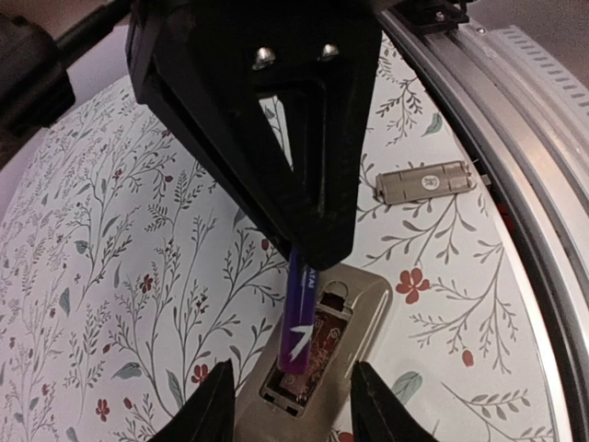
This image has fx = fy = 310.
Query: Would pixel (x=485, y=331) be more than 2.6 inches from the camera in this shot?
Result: Yes.
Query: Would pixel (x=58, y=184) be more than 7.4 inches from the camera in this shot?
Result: Yes.
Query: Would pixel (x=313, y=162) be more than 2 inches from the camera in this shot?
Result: Yes.
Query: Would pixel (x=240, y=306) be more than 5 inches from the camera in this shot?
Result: Yes.
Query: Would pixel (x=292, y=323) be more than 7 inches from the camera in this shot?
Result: No.
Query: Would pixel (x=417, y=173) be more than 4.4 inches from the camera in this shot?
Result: Yes.
